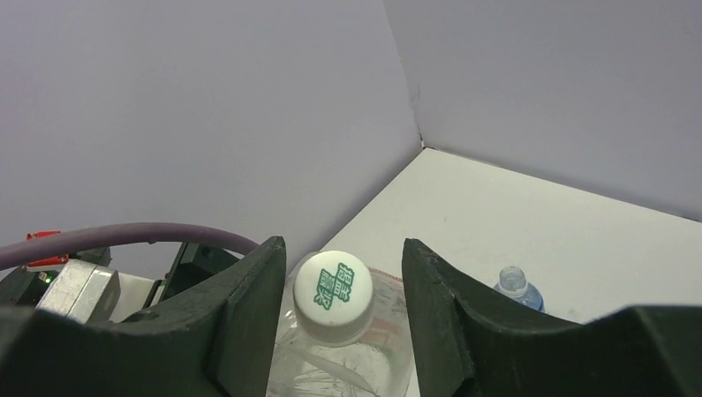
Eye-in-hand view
1. So how far is the white cap seen at x=335, y=295 from the uncapped bottle seen at x=513, y=287?
Approximately 35.6 cm.
2. What's the depth to the spot at pixel x=635, y=127?
Somewhere near 60.2 cm.
3. Please determine how far apart the spot at pixel x=635, y=127 and the spot at pixel x=349, y=208 are.
About 56.0 cm apart.
4. distance from camera to the uncapped bottle seen at x=513, y=287?
Looks like 43.0 cm.
